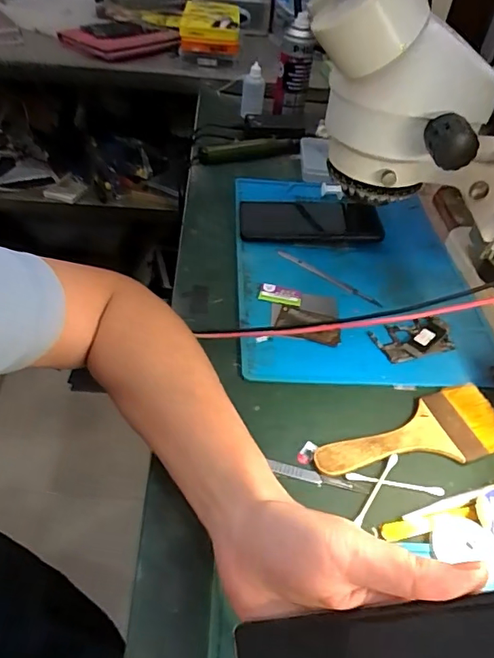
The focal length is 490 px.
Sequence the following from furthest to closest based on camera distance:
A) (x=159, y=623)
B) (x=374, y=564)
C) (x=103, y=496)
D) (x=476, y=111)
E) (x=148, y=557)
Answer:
(x=103, y=496), (x=476, y=111), (x=148, y=557), (x=159, y=623), (x=374, y=564)

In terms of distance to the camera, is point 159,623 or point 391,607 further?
point 159,623

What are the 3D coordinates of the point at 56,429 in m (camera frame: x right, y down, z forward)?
(-0.476, 0.252, 1.220)

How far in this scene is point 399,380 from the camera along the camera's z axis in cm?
43.2

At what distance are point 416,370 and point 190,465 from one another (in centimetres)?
23.7

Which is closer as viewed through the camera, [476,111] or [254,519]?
[254,519]

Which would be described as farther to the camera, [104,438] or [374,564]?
[104,438]

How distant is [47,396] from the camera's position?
1.262m

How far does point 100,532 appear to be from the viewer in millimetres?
1068

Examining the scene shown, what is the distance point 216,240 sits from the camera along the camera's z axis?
56.6 centimetres

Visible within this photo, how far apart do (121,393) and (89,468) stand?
916mm

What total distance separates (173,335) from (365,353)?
18.7cm

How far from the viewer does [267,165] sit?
2.278ft

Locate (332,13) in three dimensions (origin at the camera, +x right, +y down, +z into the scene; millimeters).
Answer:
(58, -216, 333)

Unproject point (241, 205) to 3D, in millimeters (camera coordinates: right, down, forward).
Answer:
(-7, -153, 604)

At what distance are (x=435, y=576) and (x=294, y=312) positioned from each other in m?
0.303

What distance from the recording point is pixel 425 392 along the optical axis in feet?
1.388

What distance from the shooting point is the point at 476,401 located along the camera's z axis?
413 mm

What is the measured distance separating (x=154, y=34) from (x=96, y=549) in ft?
3.392

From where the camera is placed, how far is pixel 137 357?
35.4cm

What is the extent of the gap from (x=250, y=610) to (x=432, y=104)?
346mm

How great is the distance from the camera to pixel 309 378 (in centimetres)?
42.4

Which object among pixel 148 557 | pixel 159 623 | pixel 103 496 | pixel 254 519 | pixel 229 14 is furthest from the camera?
pixel 103 496
